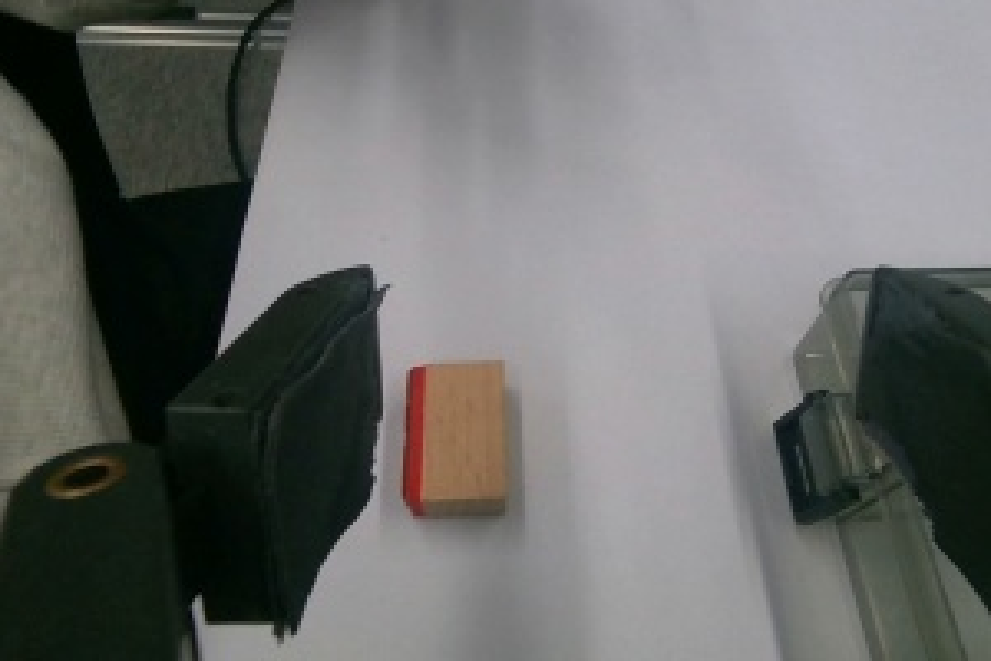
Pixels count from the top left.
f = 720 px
| the block measured width (cm) | 2.3 |
| real length of the block (cm) | 3.6 |
| distance from camera to the block (cm) | 17.7 |
